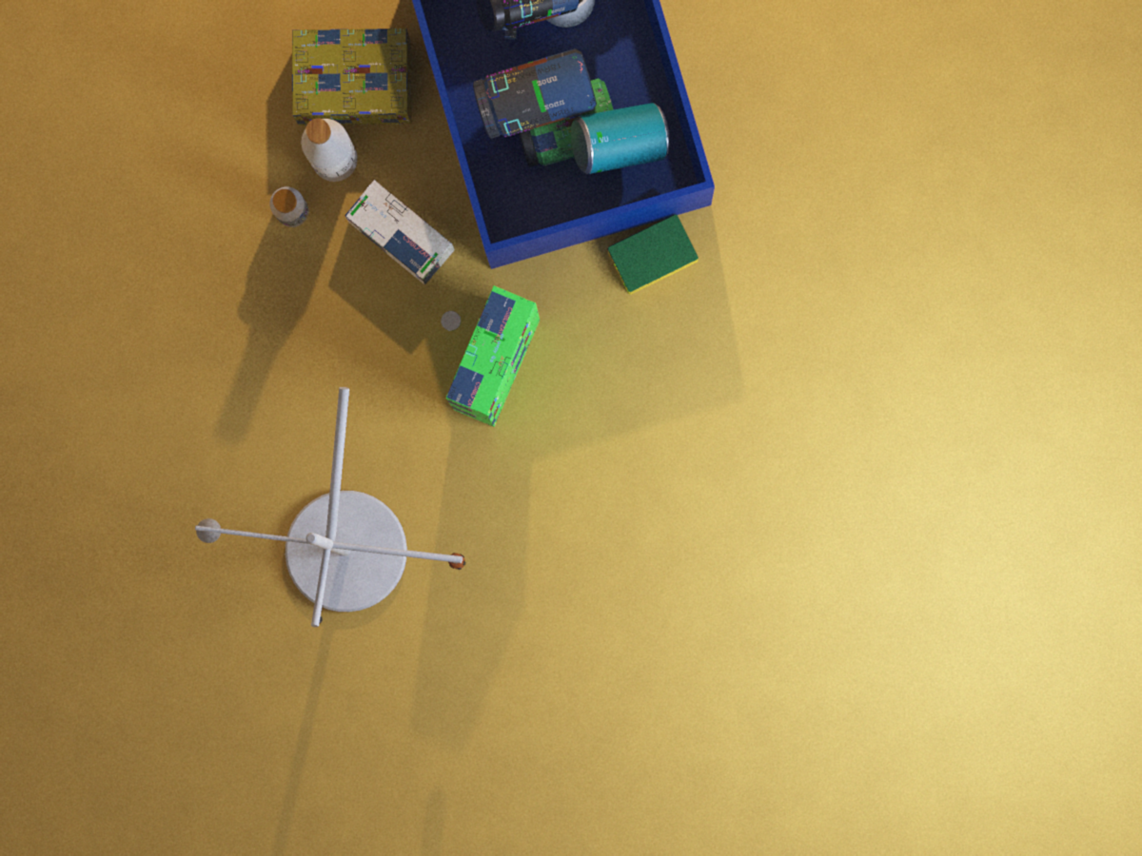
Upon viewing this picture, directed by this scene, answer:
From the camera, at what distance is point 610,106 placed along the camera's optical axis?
413.9 cm

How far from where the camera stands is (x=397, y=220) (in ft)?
13.637

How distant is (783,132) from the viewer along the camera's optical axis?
4222 mm

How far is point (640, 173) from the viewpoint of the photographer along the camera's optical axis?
4218 millimetres

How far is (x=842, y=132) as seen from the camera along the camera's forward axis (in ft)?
13.848

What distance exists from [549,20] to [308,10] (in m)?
0.319

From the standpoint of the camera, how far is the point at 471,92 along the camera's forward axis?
13.877ft

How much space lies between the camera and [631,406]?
420.0 centimetres

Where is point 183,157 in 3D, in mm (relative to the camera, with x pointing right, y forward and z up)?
(-510, 4233, 356)

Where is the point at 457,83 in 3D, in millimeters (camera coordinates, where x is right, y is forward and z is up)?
(-149, 4231, 453)

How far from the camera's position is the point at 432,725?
13.698 ft

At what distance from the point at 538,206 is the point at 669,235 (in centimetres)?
17.9

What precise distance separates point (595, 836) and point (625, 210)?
2.659ft

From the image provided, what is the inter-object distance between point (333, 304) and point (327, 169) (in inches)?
7.58
